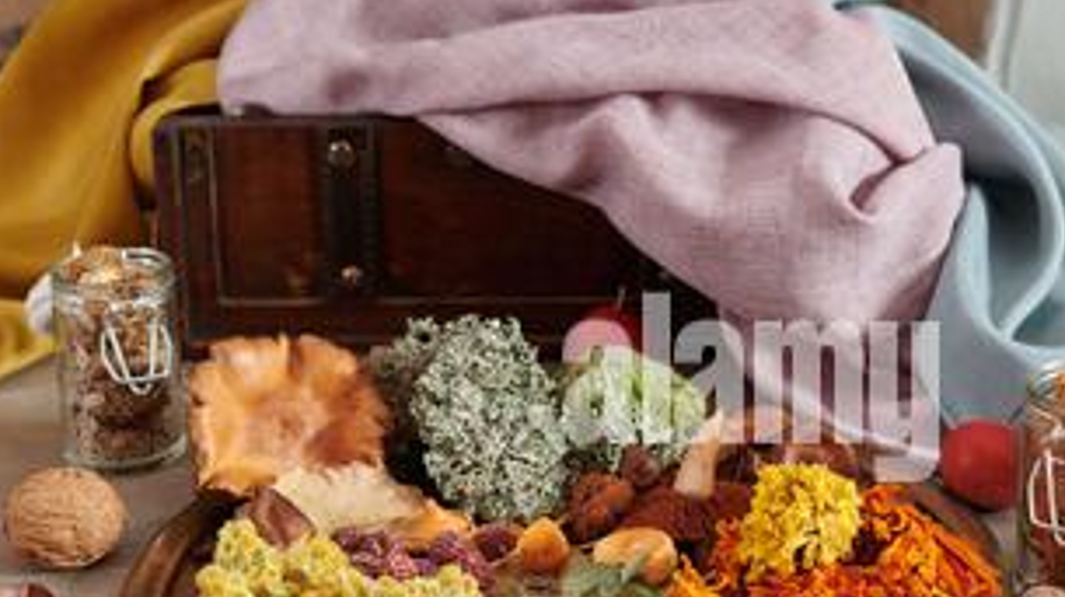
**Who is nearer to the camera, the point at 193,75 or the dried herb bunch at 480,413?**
The dried herb bunch at 480,413 is in front.

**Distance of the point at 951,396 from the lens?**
Looks like 4.3 feet.

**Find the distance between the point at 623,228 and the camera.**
I'd say 4.4 feet.

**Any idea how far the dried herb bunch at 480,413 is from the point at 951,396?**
Straight line: 0.6 feet.

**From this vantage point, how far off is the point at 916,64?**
4.6 feet or so.

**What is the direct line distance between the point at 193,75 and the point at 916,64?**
0.9 feet

